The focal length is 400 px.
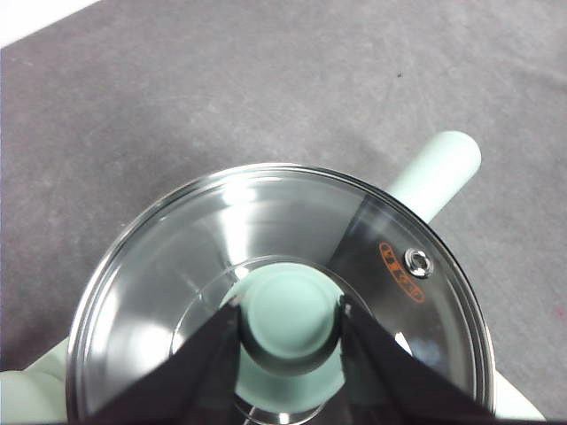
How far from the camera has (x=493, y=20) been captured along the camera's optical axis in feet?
1.489

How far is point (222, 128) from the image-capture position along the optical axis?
0.370 meters

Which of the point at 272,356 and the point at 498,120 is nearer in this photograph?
the point at 272,356

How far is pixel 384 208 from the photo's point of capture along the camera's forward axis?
183 mm

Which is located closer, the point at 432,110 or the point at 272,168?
the point at 272,168

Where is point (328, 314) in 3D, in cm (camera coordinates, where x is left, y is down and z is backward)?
(-1.0, 2.7, -10.8)

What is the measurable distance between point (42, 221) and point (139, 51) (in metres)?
0.193

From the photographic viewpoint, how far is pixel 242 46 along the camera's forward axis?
1.364ft

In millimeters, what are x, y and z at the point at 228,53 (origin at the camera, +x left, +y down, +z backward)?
(63, -162, -411)

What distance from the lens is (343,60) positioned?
41.5 centimetres

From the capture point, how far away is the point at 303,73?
1.328 feet

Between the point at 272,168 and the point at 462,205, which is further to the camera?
the point at 462,205

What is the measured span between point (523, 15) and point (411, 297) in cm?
44.6

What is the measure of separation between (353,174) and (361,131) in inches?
1.91

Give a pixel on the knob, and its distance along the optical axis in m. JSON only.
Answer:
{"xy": [292, 317], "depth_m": 0.107}

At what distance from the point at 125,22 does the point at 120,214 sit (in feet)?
0.732

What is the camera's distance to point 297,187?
0.185m

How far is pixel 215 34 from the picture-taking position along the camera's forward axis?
0.421m
